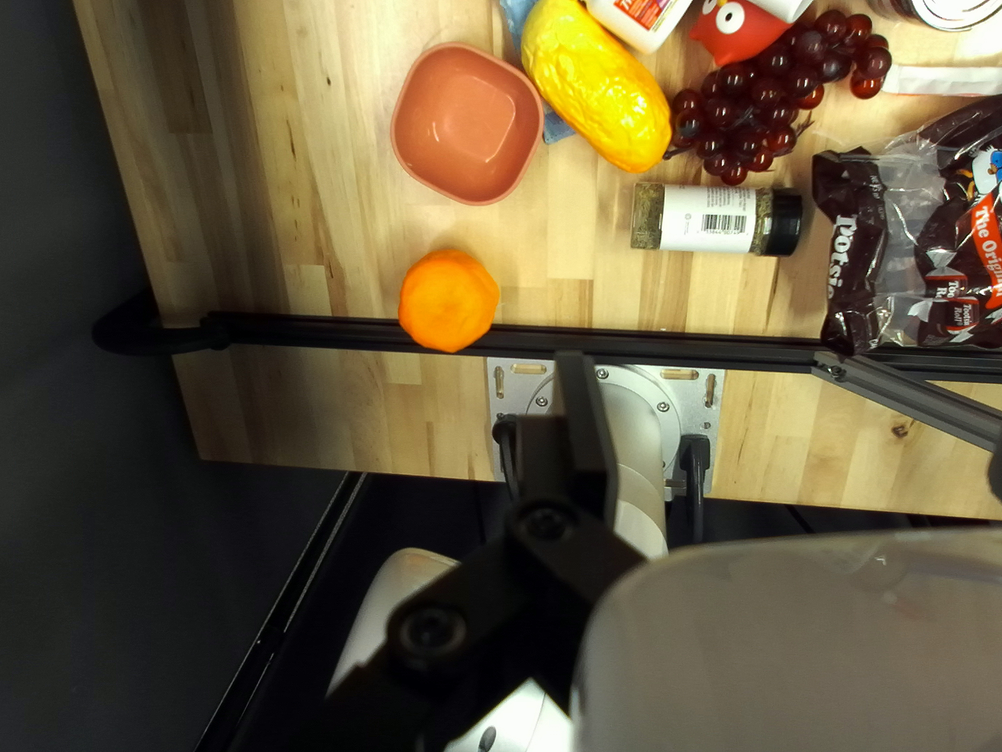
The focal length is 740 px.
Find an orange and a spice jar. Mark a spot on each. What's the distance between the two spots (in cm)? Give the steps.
Orange: pixel (450, 288), depth ~ 51.7 cm
Spice jar: pixel (691, 218), depth ~ 47.3 cm
Difference across the image ~ 16.2 cm
Depth difference = 51.7 - 47.3 = 4.4 cm
Total distance = sqrt(difference across the image**2 + depth difference**2) = sqrt(16.2**2 + 4.4**2) = 16.8 cm
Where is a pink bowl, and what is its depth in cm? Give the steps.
Pixel: (468, 118)
Opposite edges: (401, 90), (530, 157)
Span in pixels = sqrt((530 - 401)**2 + (157 - 90)**2) = 145 px
Physical span ~ 9.6 cm
Distance from the camera = focal length * physical span / span in pixels = 740 * 9.6 / 145 = 49.0 cm
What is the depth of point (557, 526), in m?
0.10
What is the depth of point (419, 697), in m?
0.09
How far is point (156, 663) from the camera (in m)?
0.69
